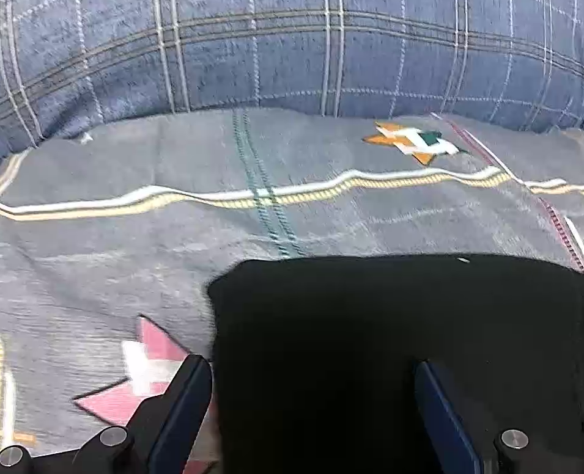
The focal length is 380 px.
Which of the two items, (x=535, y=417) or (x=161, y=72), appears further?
(x=161, y=72)

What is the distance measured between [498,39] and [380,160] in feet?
0.897

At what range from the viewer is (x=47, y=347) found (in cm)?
16.0

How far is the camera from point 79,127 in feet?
1.067

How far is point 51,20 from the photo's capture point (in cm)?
25.3

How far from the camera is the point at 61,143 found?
312mm

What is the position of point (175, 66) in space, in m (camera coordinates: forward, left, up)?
(0.321, 0.111, 0.163)

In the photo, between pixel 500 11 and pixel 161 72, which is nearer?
pixel 161 72

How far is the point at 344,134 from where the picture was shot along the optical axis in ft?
1.116

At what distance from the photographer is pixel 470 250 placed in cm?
23.4

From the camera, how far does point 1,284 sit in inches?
7.24

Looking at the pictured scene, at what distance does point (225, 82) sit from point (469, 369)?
329 mm

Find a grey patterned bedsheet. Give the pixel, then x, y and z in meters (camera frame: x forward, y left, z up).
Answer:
(103, 254), at (0.206, 0.113, -0.008)

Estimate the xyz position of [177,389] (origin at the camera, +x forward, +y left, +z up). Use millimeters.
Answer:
(97, 33, -42)

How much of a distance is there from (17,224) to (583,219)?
47.7cm

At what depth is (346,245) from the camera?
8.87 inches

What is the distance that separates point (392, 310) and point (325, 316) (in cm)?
2.6
